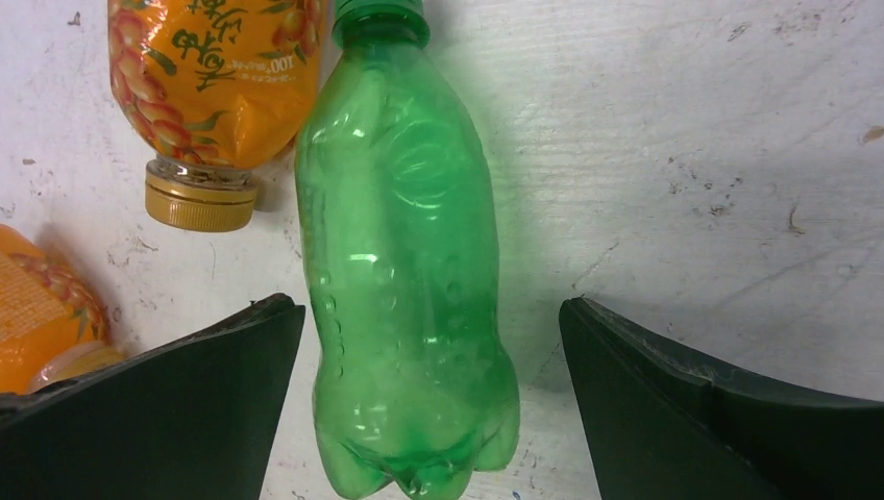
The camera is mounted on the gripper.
Suppose a cable pulls the green bottle at pixel (415,391) and the orange bottle at pixel (53,325) toward the lens at the same speed. Does the green bottle at pixel (415,391) arrive first?
=> yes
If you reflected this image in a mirror held along its bottom edge, would the reflection show the orange bottle at pixel (53,325) to the right or left of the green bottle at pixel (415,391)?
=> left
If the green bottle at pixel (415,391) were knocked directly away from the orange bottle at pixel (53,325), would it slide toward the left or right edge of the picture?
=> right
